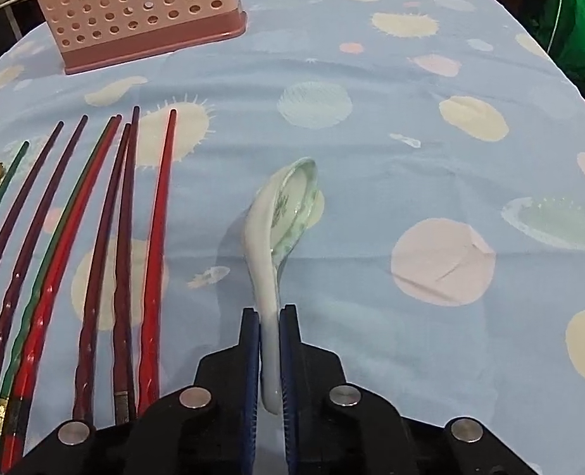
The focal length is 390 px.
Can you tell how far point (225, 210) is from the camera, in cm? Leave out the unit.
19.3
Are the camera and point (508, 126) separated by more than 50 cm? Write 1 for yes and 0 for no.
0
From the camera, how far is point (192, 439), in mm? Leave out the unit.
71
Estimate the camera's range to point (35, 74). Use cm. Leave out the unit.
33.4
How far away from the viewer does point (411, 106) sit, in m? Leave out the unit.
0.229
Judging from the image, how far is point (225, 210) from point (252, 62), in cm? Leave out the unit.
14.2
